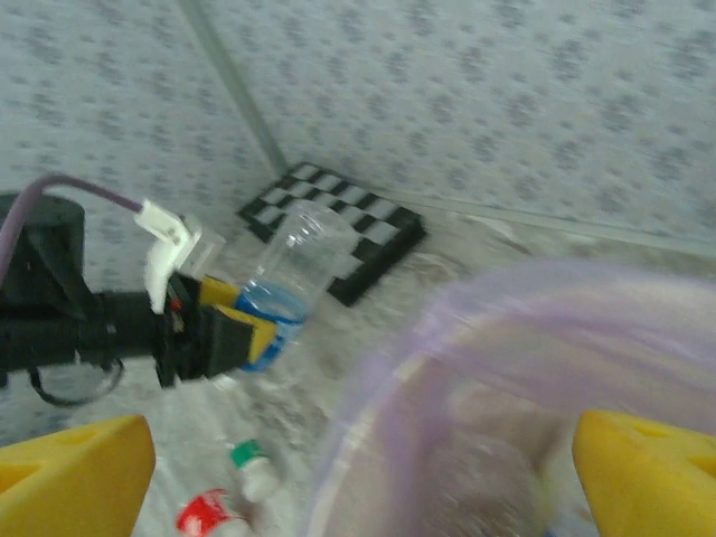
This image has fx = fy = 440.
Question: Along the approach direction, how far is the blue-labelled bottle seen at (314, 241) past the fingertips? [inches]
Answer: In the gripper's forward direction, the gap from the tips to the blue-labelled bottle seen at (314, 241) measures 11.2 in.

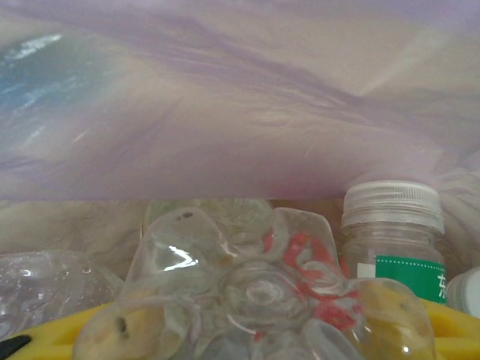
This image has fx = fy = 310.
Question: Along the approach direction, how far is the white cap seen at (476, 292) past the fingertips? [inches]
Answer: In the gripper's forward direction, the gap from the tips to the white cap seen at (476, 292) measures 0.8 in.

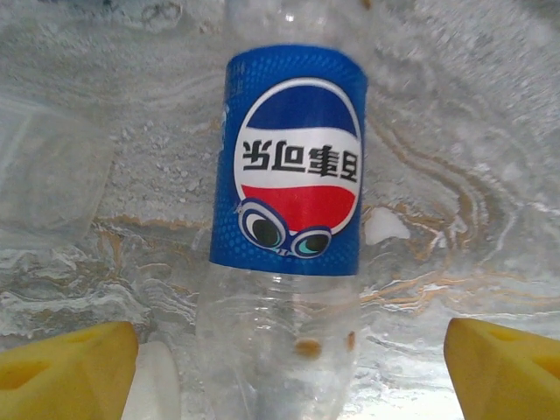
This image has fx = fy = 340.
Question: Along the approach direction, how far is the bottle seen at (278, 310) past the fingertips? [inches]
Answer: In the gripper's forward direction, the gap from the tips to the bottle seen at (278, 310) measures 2.4 in.

